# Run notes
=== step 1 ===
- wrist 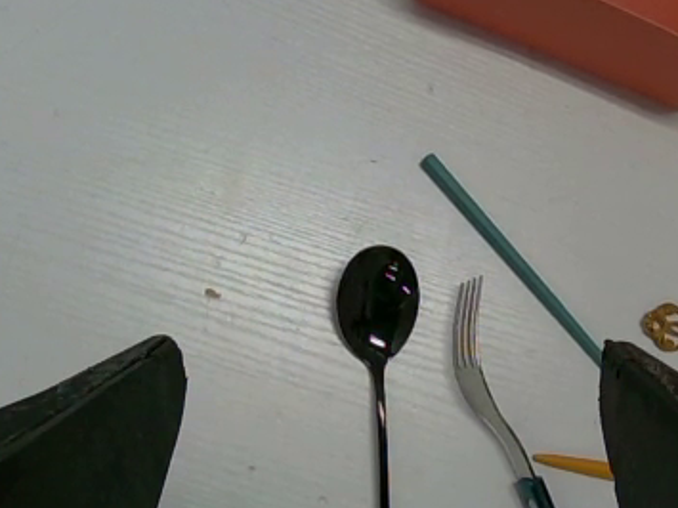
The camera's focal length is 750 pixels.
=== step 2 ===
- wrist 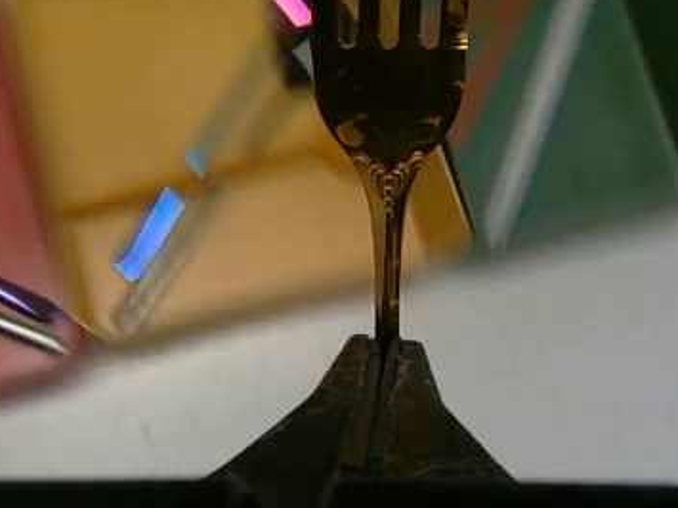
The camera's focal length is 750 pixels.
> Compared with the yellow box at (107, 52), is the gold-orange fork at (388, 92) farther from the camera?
no
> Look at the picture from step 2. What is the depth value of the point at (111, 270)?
15.0 inches
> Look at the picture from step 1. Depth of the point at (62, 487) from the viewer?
4.1 inches
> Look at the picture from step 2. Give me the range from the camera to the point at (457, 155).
17.1 inches
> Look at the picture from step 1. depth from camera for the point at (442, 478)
13.7 inches
